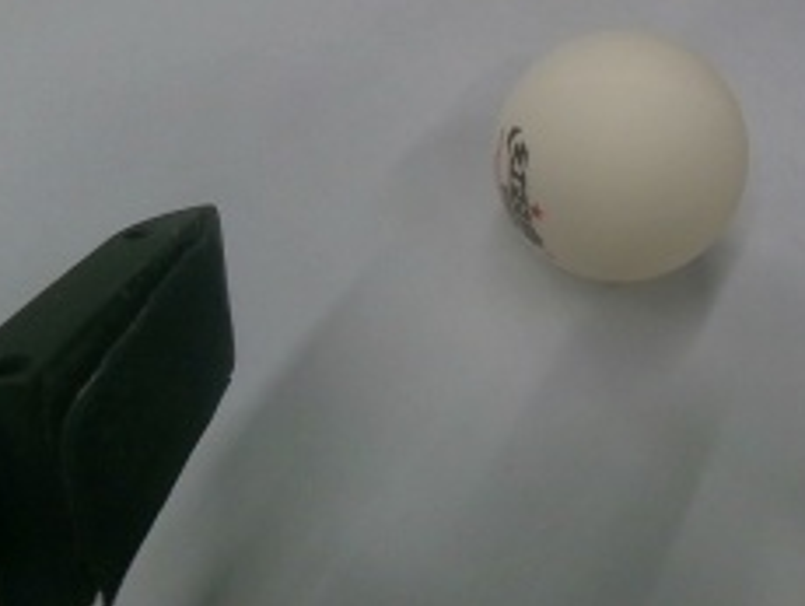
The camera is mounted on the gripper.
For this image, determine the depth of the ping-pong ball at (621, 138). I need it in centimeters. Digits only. 10.6
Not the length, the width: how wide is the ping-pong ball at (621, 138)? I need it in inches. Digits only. 1.5
